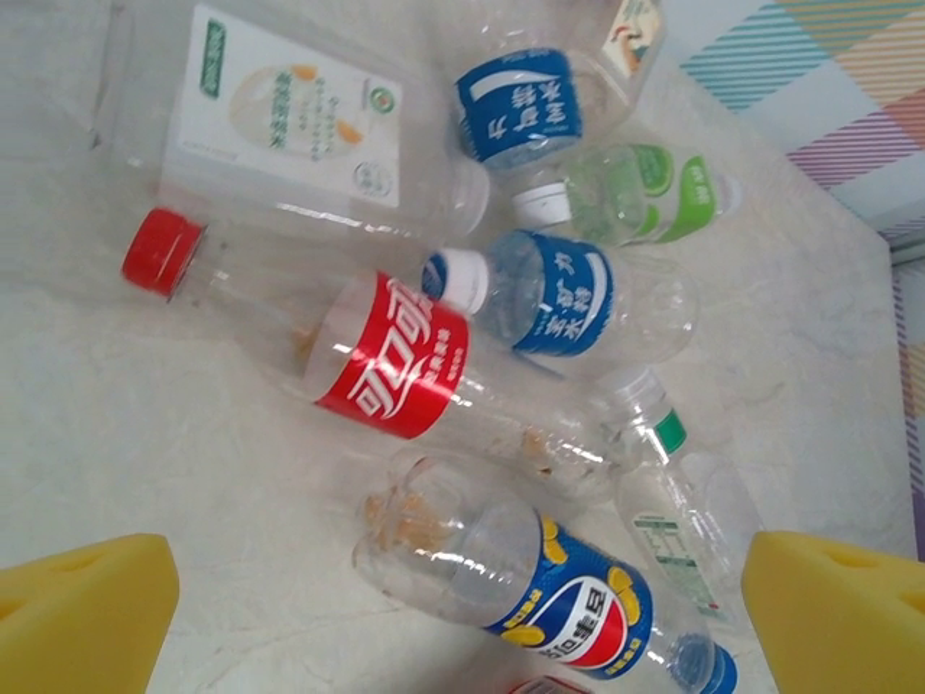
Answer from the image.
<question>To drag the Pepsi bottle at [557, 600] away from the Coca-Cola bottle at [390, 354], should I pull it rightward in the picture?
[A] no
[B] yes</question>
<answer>B</answer>
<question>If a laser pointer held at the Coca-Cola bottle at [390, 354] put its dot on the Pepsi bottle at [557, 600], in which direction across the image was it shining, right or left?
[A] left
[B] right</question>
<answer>B</answer>
